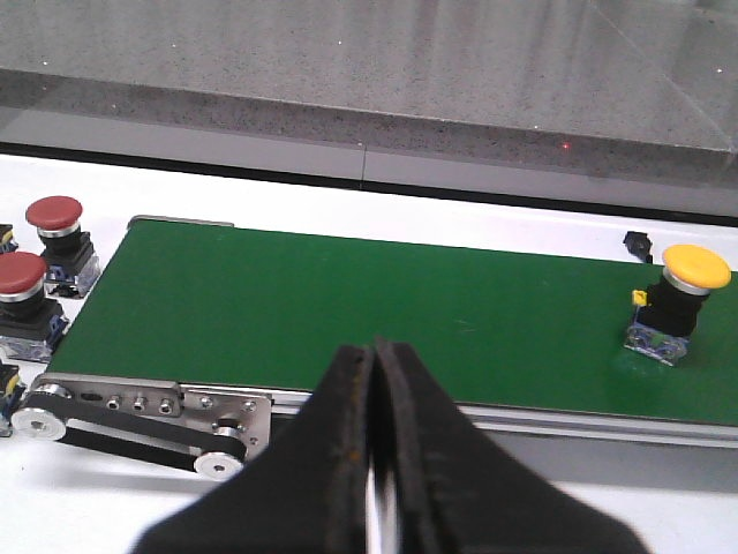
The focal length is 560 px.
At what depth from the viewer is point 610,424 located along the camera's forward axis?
334 mm

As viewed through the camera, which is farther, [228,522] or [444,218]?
[444,218]

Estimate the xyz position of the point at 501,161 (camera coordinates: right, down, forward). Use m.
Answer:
(0.137, -0.095, 0.593)

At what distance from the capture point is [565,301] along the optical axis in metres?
0.408

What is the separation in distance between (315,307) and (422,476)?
316 mm

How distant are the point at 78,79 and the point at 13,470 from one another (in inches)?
14.68

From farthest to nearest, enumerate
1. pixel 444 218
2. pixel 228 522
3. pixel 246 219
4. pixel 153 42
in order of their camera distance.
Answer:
pixel 153 42, pixel 444 218, pixel 246 219, pixel 228 522

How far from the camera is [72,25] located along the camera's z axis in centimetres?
65.9

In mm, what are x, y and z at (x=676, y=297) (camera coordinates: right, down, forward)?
(188, 28, 350)

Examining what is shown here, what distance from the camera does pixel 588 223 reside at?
24.43 inches

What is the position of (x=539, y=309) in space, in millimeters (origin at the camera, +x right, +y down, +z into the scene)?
(119, 41, 398)

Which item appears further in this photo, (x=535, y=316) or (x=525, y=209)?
(x=525, y=209)

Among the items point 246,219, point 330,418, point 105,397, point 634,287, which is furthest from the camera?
point 246,219

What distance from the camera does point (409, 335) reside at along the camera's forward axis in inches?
14.51

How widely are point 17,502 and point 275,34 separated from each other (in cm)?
57.2

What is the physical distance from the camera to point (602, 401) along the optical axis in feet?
1.117

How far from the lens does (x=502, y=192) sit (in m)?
0.634

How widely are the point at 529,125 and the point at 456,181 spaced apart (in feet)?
0.324

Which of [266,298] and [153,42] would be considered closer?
[266,298]

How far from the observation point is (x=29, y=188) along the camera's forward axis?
1.856 ft

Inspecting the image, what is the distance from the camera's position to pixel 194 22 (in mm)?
711

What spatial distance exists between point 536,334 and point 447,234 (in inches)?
8.40

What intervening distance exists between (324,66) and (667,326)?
0.450m
